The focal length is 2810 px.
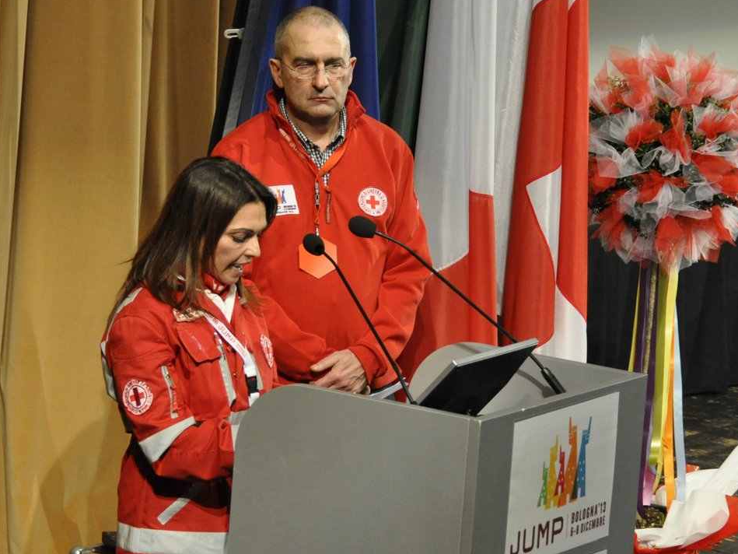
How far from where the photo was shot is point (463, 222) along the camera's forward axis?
306 inches

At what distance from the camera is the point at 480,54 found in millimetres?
7622

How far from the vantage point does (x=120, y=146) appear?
23.6ft

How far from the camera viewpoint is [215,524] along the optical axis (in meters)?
5.69

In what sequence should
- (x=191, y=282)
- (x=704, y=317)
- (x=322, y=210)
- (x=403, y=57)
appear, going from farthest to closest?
(x=704, y=317) → (x=403, y=57) → (x=322, y=210) → (x=191, y=282)

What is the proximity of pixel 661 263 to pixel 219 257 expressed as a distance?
253 cm

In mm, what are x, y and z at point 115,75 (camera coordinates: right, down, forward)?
(-640, -510, 7111)

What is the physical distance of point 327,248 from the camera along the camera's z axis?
21.7 ft

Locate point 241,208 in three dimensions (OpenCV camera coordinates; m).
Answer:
(-0.25, -0.13, 5.56)

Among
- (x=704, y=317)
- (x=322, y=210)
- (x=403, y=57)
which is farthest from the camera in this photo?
(x=704, y=317)

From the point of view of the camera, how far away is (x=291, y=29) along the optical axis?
6439mm

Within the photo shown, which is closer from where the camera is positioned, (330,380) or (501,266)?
(330,380)

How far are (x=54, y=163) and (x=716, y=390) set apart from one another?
23.1 feet

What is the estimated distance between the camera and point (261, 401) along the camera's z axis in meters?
5.02

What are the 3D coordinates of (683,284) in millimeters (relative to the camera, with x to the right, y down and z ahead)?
(1469, 34, 13086)

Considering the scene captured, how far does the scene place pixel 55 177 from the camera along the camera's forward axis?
23.4 ft

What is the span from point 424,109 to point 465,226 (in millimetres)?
352

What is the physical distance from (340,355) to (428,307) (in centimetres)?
136

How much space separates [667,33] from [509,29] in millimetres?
5767

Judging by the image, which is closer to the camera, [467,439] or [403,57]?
[467,439]

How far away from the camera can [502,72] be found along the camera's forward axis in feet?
26.2

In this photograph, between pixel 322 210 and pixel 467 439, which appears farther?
pixel 322 210

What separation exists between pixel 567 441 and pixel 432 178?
287 centimetres
